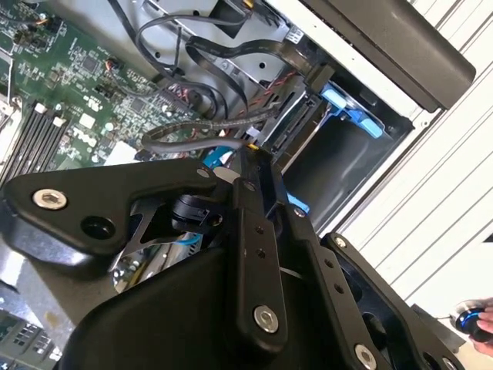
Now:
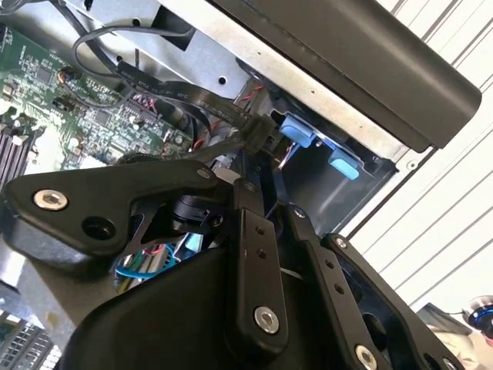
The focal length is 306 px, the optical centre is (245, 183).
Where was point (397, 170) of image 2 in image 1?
[414, 128]
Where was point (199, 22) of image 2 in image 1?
out of view
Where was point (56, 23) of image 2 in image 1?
[105, 20]
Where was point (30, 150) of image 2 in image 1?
[64, 134]
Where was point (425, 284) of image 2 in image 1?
[419, 277]
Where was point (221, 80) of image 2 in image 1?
[261, 65]
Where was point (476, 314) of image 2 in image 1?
[462, 318]
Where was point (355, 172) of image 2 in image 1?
[379, 130]
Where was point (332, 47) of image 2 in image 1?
[369, 25]
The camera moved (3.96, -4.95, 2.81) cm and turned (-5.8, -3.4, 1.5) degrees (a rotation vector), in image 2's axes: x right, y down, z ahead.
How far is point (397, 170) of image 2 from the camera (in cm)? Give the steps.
In image 1: (414, 128)
Lens distortion: small
With the camera's turn undone = (414, 128) rotated by (5.8, 3.4, -1.5) degrees = (441, 88)
Disparity in y = 88 - 170 = -82 px
Pixels from centre = 88 - 183 = -95 px
Depth = (focal length * move down - pixels from centre * move ahead) / disparity = (306 * (-4.95) - (-95) * 2.81) / (-82) = (-1514.7 - (-266.95)) / (-82) = -1247.75 / (-82) = 15.2 cm
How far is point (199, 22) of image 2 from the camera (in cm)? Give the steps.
In image 1: out of view, so can't triangulate
Depth: about 12.1 cm
